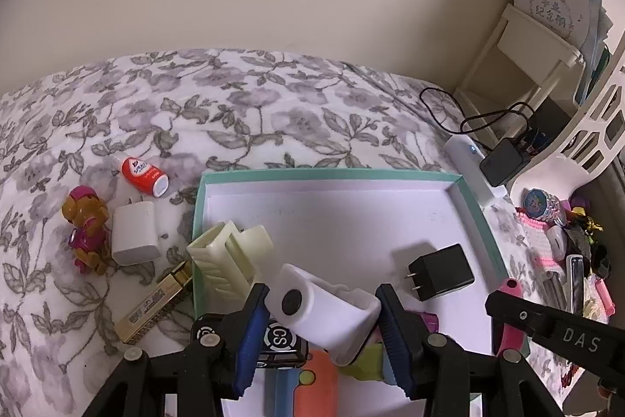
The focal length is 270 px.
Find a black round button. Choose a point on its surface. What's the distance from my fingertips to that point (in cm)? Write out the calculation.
Where the fingertips would meet: pixel (320, 292), depth ≈ 13.1 cm
Black round button: pixel (291, 302), depth ≈ 9.3 cm
Ahead = object depth − fingertip depth = 9.3 − 13.1 = -3.8 cm
Right of the fingertips ≈ -1.0 cm
Down from the fingertips ≈ -0.6 cm
Total distance = √(ahead² + right² + down²) = √((-3.8)² + (-1.0)² + (-0.6)²) = 4.0 cm
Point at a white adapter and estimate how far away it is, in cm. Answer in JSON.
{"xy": [134, 239], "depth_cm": 16.5}
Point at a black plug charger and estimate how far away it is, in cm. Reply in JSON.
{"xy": [445, 274], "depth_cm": 21.3}
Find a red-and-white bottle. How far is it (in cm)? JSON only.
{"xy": [143, 177], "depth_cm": 20.0}
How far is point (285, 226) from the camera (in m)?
0.231
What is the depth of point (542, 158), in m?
0.306
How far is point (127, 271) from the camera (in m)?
0.175
